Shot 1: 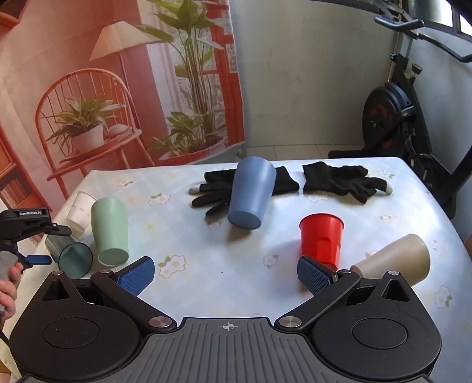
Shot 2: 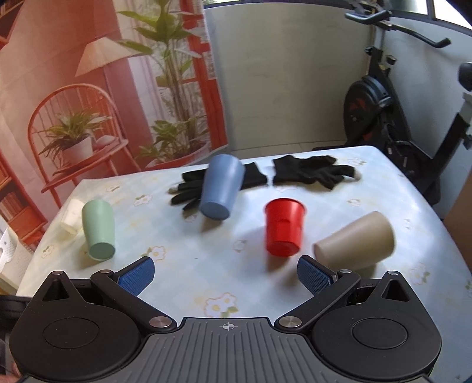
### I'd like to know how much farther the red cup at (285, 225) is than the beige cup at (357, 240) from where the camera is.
50 mm

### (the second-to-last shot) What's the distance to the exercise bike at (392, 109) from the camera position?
754 mm

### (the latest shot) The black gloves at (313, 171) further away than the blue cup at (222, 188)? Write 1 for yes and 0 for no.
1

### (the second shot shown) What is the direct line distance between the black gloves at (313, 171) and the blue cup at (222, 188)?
187 mm

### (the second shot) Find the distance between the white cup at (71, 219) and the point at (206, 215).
293 mm

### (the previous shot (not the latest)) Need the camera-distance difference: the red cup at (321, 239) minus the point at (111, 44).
-279 mm

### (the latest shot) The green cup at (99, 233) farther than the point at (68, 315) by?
269 mm

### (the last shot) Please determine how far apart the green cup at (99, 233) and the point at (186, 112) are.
759 mm

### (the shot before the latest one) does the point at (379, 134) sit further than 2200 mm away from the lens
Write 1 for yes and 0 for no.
0

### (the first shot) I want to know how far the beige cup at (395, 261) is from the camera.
192 mm

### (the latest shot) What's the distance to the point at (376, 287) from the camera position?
67 mm

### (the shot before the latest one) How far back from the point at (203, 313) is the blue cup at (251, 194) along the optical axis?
67 mm

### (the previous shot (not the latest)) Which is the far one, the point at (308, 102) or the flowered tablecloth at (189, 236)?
the point at (308, 102)

